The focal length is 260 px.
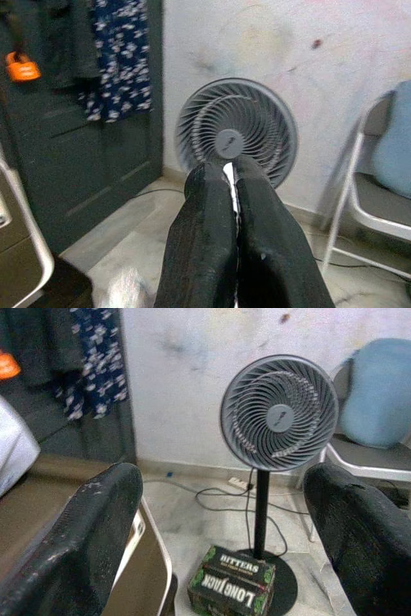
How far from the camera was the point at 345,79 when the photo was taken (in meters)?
1.036

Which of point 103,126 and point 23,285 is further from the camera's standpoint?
point 103,126

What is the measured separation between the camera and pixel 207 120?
1.832ft

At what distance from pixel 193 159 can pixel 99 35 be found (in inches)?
23.15

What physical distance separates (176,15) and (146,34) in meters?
0.265

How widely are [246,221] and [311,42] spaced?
115.3cm

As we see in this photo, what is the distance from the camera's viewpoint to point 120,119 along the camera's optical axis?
1.052 m

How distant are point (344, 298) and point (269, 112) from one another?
2.664 ft

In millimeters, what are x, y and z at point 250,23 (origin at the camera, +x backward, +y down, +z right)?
(-1118, -542, 192)

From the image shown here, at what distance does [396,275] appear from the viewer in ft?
3.352

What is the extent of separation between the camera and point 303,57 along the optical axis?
3.521ft

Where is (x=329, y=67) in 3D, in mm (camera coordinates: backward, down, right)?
(-1045, -332, 498)

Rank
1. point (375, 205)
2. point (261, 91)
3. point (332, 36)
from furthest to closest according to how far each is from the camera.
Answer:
point (332, 36)
point (375, 205)
point (261, 91)

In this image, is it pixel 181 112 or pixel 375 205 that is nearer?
pixel 181 112

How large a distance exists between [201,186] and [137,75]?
1112 millimetres

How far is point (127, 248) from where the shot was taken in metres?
1.064

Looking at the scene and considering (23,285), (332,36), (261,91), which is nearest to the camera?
(23,285)

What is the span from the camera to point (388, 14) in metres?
0.919

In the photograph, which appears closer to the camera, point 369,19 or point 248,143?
point 248,143

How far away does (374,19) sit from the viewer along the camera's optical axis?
3.082 feet

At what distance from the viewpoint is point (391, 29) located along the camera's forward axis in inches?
36.55

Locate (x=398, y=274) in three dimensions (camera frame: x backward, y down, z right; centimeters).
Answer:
(-102.2, 48.3, 75.1)

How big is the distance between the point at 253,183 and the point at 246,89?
466 mm
